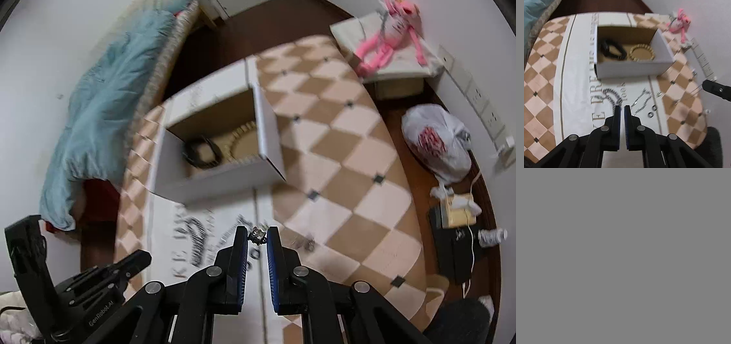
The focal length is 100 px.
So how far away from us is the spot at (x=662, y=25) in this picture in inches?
15.8 inches

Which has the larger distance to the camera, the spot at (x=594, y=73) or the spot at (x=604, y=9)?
the spot at (x=604, y=9)

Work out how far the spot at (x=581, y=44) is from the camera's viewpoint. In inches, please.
10.6 inches

